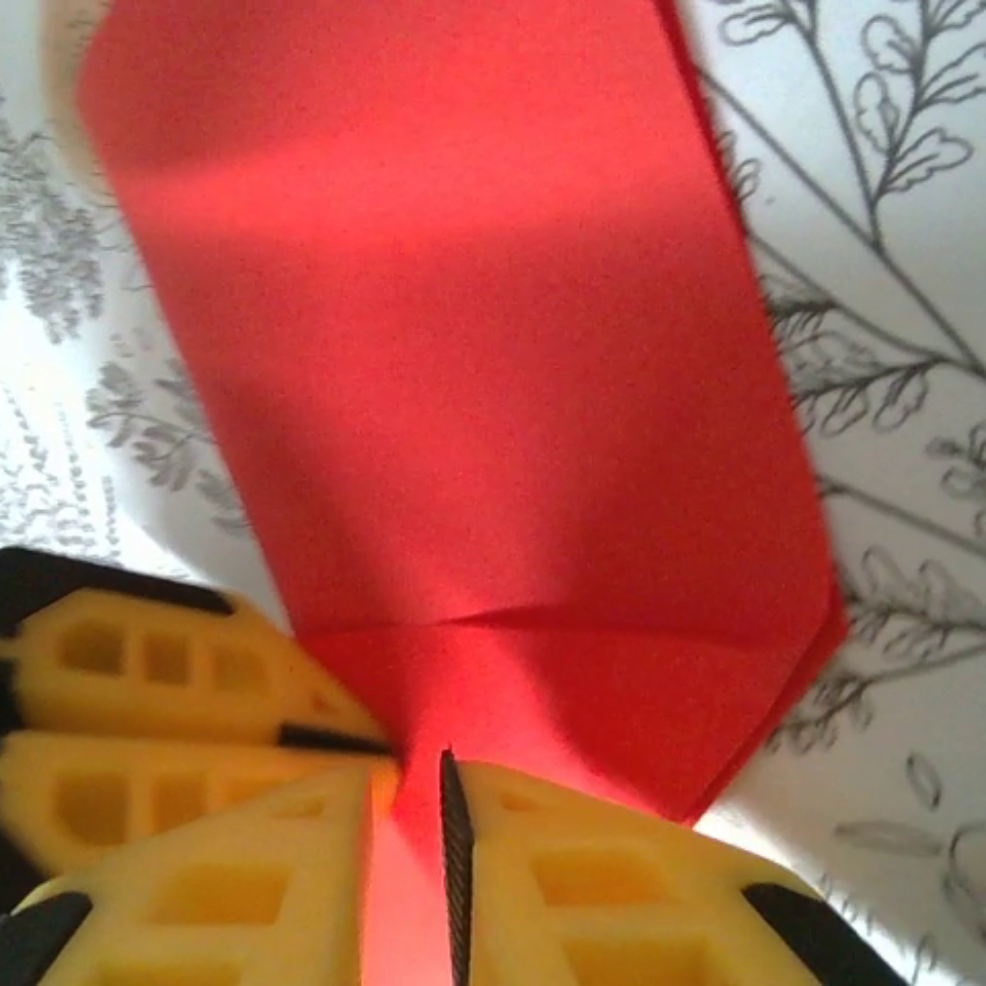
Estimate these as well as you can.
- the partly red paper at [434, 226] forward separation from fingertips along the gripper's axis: 1.3 in
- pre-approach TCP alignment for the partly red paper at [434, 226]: 0.1 in right, 2.4 in up
